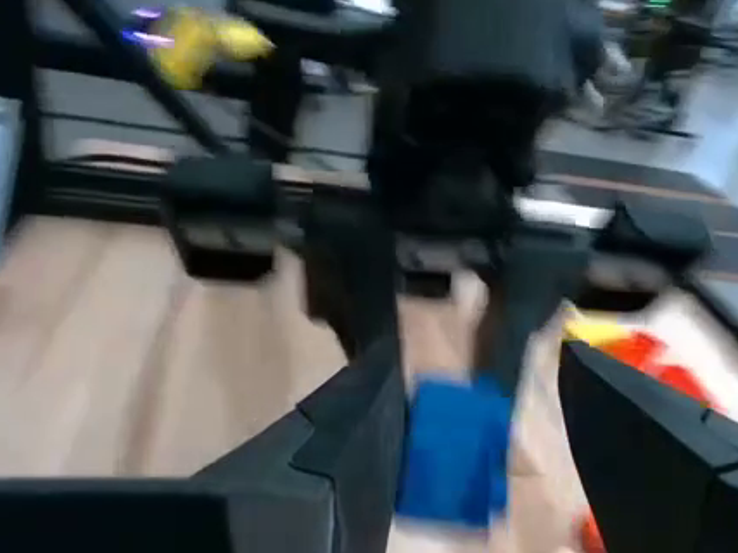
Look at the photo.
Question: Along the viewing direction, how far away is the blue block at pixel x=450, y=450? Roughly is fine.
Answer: approx. 12 centimetres

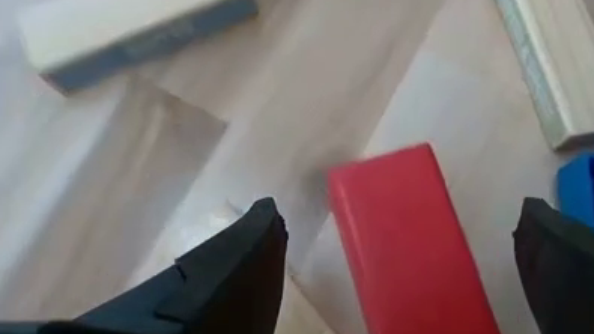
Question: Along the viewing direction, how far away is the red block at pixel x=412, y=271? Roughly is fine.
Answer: approx. 12 centimetres

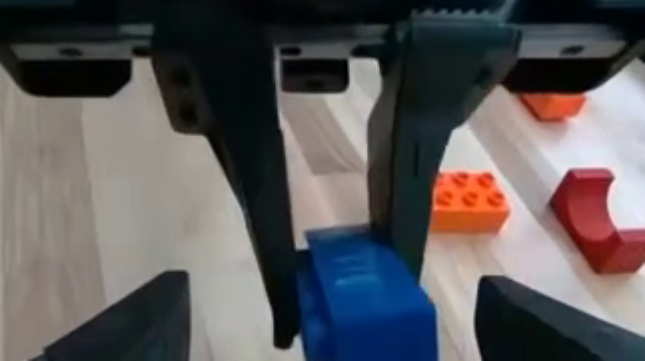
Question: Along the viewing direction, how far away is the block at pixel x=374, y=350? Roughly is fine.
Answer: approx. 12 centimetres

